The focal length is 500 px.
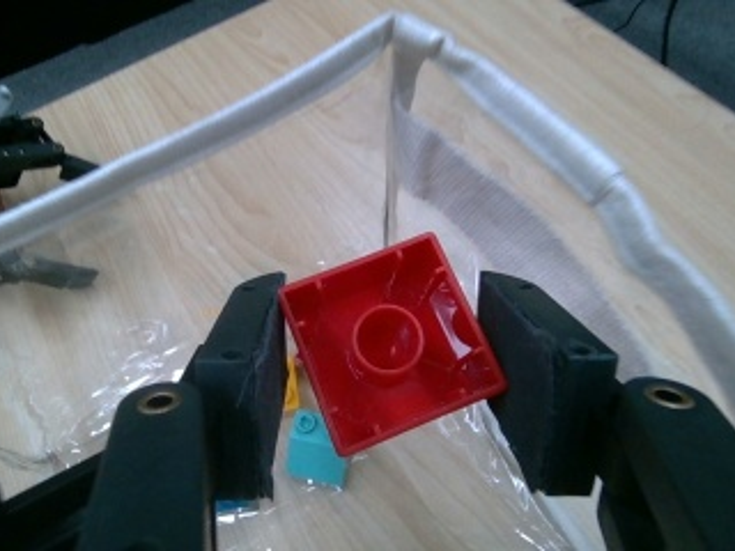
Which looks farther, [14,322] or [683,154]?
[683,154]

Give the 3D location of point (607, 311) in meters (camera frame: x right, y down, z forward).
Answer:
(0.075, 0.011, 0.161)

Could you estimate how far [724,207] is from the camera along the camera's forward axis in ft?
1.183

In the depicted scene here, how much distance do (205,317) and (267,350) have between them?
0.263m

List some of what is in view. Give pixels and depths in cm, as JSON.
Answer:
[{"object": "block", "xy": [387, 338], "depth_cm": 9.8}]

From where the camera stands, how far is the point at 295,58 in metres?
0.446

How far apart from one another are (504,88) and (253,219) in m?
0.261

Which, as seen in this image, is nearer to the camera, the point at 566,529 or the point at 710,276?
the point at 566,529

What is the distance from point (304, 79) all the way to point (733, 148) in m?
0.387

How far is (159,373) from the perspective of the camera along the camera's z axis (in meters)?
0.311

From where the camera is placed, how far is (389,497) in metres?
0.276

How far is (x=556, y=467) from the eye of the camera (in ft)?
0.256

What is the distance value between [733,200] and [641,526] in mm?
380

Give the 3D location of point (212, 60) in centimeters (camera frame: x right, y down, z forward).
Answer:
(-14.3, -19.7, 44.9)

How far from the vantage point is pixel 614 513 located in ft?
0.230

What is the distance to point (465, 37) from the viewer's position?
452 mm

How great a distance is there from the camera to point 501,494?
0.276 m

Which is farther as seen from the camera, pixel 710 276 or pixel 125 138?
pixel 125 138
